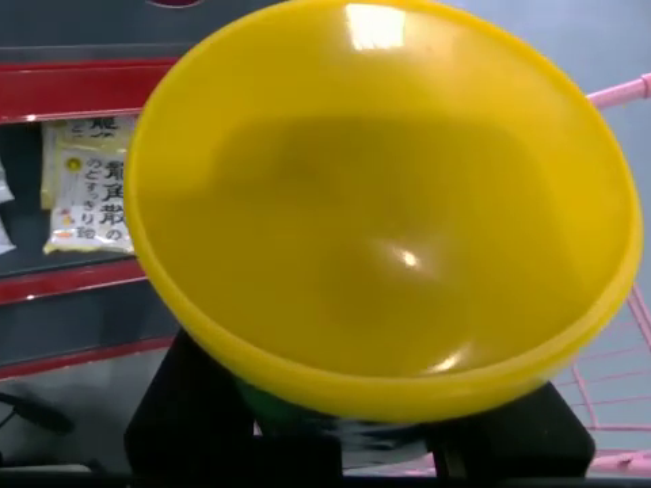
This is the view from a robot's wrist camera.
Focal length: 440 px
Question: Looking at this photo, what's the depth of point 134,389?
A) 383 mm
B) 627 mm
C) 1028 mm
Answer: C) 1028 mm

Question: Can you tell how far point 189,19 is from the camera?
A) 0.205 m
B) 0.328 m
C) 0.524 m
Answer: B) 0.328 m

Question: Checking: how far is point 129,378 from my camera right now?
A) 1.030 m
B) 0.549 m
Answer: A) 1.030 m

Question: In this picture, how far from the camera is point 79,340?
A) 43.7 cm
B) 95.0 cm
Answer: B) 95.0 cm

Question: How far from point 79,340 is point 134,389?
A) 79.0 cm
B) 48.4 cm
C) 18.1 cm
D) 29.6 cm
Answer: C) 18.1 cm

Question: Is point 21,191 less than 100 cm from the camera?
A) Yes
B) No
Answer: A) Yes

